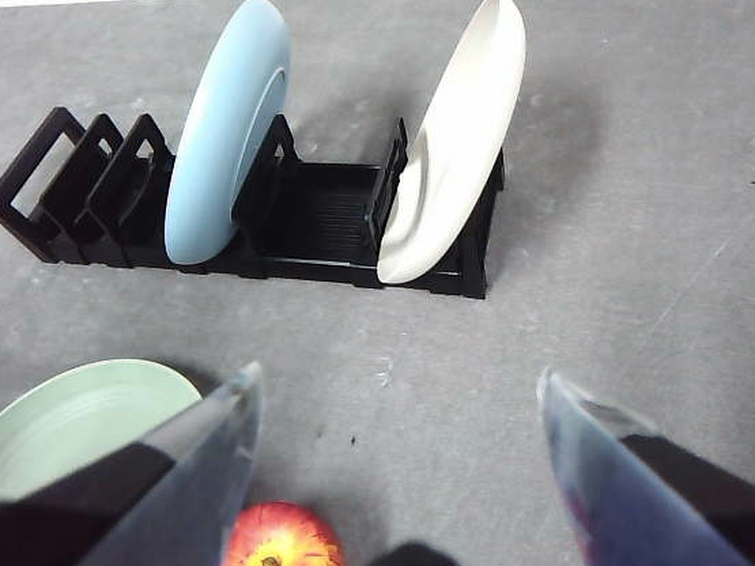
[request] For the fingers to point straight at the blue plate located at x=244, y=85, how much horizontal and vertical travel is needed in millimeters? Answer in JSON. Positive means right and up.
[reply] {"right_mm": -95, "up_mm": 41}
[request] Quick check: fingertips to the blue plate located at x=244, y=85, along the approach axis, how far in millimeters? Answer in JSON.
[reply] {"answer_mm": 268}
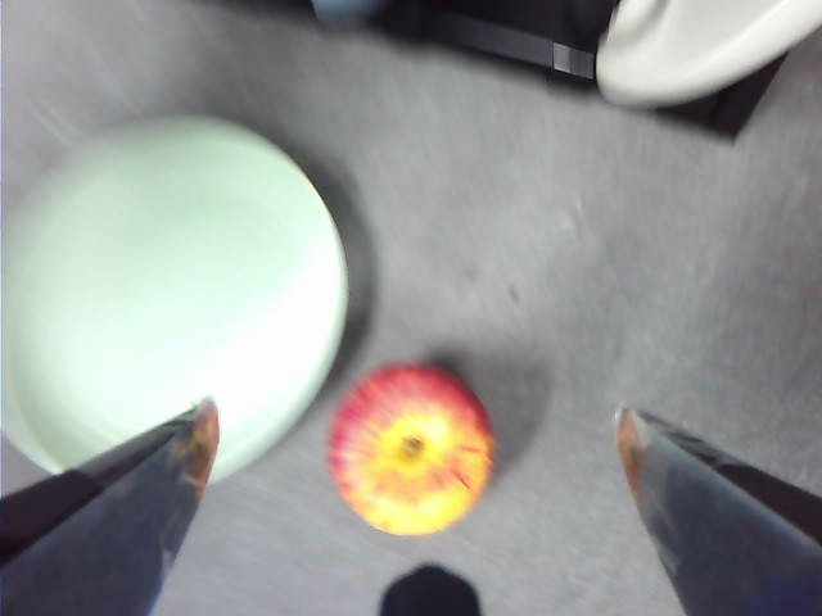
[request] For the fingers to point straight at the apple, how much horizontal and vertical travel is needed in millimeters? Answer in JSON. Count right and up as positive.
[reply] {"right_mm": -3, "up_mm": -58}
[request] Quick check: fingertips to the green plate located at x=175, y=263, along the approach axis, how far in millimeters? Answer in JSON.
[reply] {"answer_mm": 202}
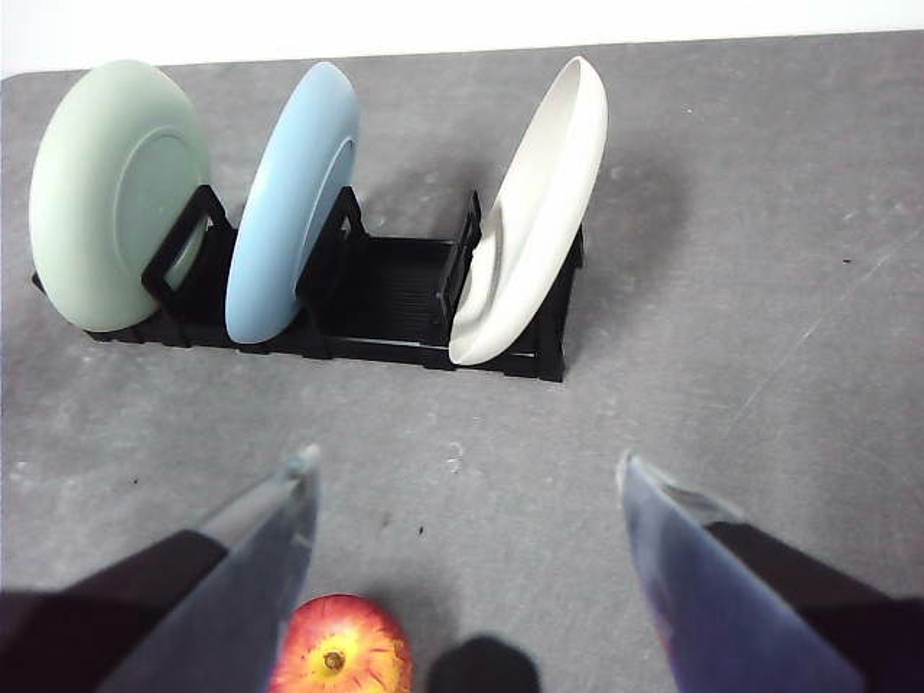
[request] For the fingers to point straight at the blue plate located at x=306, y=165, how much horizontal and vertical travel is needed in millimeters? Answer in JSON. Use signs: + is right and up.
[reply] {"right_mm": -94, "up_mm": 33}
[request] Quick check: fingertips to the apple, along the approach axis, how far in millimeters? Answer in JSON.
[reply] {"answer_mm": 125}
